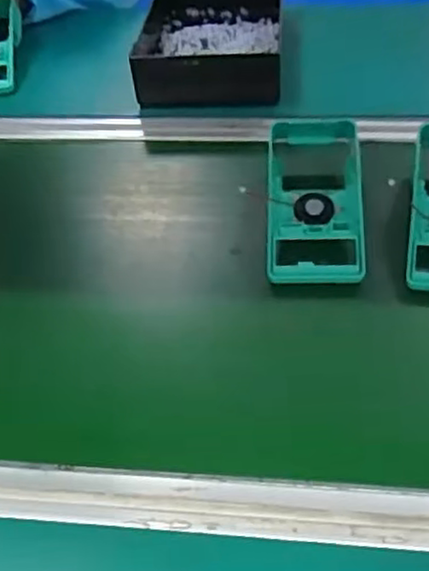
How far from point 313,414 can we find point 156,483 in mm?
502

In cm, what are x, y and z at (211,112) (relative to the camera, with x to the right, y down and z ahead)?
(-0.3, -18.8, 77.9)

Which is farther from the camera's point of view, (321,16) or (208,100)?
(321,16)

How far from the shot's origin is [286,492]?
418 millimetres

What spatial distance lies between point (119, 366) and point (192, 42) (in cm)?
41.2

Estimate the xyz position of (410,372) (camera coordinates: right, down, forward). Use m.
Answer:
(0.253, 0.112, 0.865)

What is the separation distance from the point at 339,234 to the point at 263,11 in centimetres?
48.7

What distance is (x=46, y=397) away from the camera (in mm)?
814

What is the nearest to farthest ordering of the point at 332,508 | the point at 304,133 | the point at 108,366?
the point at 332,508 → the point at 304,133 → the point at 108,366

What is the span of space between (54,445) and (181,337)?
0.684ft

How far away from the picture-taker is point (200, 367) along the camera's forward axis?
0.891 meters

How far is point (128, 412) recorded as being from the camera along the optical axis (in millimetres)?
863

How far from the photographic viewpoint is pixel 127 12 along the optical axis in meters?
1.075

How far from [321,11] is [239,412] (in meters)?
0.527

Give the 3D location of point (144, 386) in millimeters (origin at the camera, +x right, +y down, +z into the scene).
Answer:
(-90, 131, 871)

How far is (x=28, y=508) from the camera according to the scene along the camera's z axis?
426 millimetres

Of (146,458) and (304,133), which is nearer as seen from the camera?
(304,133)

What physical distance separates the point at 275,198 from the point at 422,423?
41.6cm

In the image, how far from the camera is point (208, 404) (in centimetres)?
89.0

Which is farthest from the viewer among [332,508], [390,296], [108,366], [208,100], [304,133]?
[108,366]

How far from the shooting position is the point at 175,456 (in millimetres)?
878

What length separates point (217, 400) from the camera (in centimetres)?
89.4

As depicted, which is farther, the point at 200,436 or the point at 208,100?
the point at 200,436
